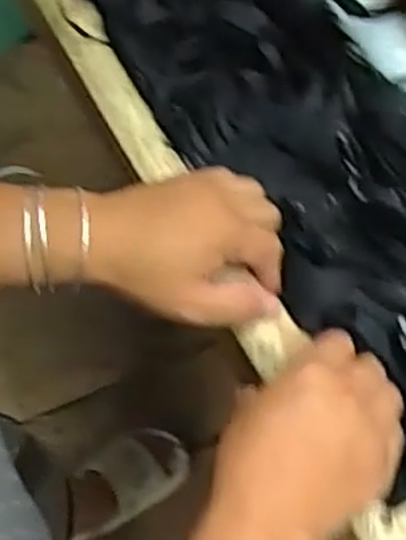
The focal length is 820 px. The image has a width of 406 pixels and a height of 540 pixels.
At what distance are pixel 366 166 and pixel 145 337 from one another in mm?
926

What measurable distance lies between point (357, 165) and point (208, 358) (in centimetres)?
88.9

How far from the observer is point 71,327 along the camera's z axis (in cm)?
143.8

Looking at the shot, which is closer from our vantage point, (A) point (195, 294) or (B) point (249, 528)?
(B) point (249, 528)

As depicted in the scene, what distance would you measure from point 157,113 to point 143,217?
0.124 m

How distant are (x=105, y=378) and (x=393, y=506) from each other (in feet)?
3.206

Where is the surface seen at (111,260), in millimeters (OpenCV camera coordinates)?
(-51, -6, 460)

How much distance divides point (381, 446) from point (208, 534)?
10.4 cm

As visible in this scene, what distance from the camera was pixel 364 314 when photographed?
516 millimetres

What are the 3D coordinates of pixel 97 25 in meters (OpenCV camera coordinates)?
(-0.075, -0.175, 0.571)

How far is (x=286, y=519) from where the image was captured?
402mm

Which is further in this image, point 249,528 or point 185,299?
point 185,299

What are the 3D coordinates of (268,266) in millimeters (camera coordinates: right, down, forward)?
(39, -3, 490)

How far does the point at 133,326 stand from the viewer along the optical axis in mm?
1444

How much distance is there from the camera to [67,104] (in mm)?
1524

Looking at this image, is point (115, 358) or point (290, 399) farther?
point (115, 358)

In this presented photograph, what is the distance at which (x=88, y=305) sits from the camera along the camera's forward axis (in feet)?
4.770

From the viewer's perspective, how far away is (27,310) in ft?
4.741

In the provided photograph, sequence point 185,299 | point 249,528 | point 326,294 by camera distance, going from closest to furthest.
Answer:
1. point 249,528
2. point 185,299
3. point 326,294

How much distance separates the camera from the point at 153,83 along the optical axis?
0.564m

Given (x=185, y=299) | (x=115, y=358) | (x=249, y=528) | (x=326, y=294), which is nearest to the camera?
(x=249, y=528)

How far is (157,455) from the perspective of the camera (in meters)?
1.327

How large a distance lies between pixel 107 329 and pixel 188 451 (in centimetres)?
25.8
